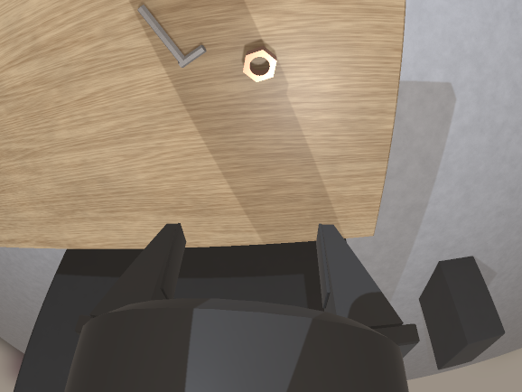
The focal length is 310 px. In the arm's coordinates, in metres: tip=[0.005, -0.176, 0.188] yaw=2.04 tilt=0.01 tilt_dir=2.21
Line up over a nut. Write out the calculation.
Nut: at (256, 72)
Spot straight below the gripper: (262, 64)
Error right in the picture ≈ -0.005 m
Error up in the picture ≈ -0.005 m
Picture right, in the arm's axes = (cos(yaw), sin(yaw)) = (cos(2.04), sin(2.04)) = (-0.452, 0.892)
Picture up, in the arm's axes = (-sin(yaw), cos(yaw)) = (-0.892, -0.452)
Move = error right × picture right + error up × picture up = -0.005 × (-0.452, 0.892) + (-0.005) × (-0.892, -0.452) = (0.007, -0.002) m
Goal = tip + move = (0.005, -0.176) + (0.007, -0.002) = (0.012, -0.178) m
Distance to move = √(0.007² + (-0.002)²) = 0.007 m
Lined up before moving (within 0.02 m)? 0.007 < 0.02, so yes
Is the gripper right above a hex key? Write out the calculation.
Hex key: at (169, 42)
Spot straight below the gripper: (262, 64)
Error right in the picture ≈ -0.078 m
Error up in the picture ≈ 0.027 m
Picture right, in the arm's axes = (cos(yaw), sin(yaw)) = (cos(2.04), sin(2.04)) = (-0.452, 0.892)
Picture up, in the arm's axes = (-sin(yaw), cos(yaw)) = (-0.892, -0.452)
Move = error right × picture right + error up × picture up = -0.078 × (-0.452, 0.892) + 0.027 × (-0.892, -0.452) = (0.011, -0.082) m
Goal = tip + move = (0.005, -0.176) + (0.011, -0.082) = (0.016, -0.258) m
Distance to move = √(0.011² + (-0.082)²) = 0.083 m
Lined up (within 0.02 m)? 0.083 ≥ 0.02, so no
